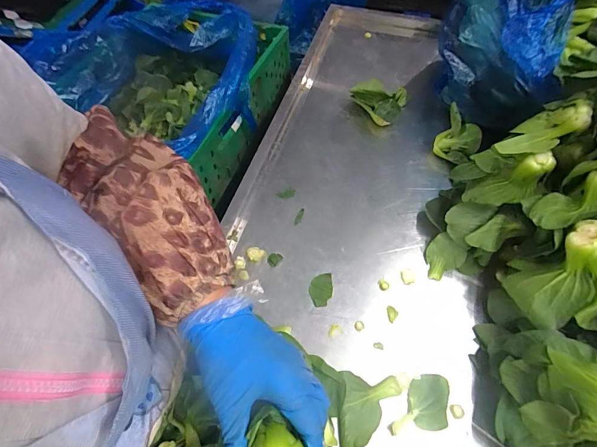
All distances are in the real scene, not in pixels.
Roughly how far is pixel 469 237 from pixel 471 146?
184mm

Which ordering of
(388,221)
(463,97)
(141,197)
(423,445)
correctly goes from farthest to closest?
(463,97) → (388,221) → (423,445) → (141,197)

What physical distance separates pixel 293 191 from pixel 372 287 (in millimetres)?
190

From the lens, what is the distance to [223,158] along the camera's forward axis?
2.472 feet

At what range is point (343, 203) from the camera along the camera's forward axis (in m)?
0.549

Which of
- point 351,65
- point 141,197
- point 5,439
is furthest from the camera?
point 351,65

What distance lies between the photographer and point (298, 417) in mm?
237

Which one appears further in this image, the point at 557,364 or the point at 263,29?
the point at 263,29

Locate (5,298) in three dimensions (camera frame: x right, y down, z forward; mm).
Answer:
(-138, 35, 168)

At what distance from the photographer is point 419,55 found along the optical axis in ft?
2.408

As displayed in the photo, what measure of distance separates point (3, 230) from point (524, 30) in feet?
1.936

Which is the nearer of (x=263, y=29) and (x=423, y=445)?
(x=423, y=445)

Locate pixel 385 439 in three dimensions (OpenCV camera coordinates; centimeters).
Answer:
(9.3, 23.3, 38.4)

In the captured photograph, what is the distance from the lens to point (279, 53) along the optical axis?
0.840 metres

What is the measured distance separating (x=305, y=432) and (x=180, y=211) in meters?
0.188

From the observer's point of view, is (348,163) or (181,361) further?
(348,163)

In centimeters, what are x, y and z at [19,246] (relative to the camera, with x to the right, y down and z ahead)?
(-13.6, 1.1, 17.5)

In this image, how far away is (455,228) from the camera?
0.472m

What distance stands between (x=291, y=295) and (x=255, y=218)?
13.1 cm

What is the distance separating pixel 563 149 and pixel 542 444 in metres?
0.318

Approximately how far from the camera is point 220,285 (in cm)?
28.6

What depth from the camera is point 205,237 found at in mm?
297

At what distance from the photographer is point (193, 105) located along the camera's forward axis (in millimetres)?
801
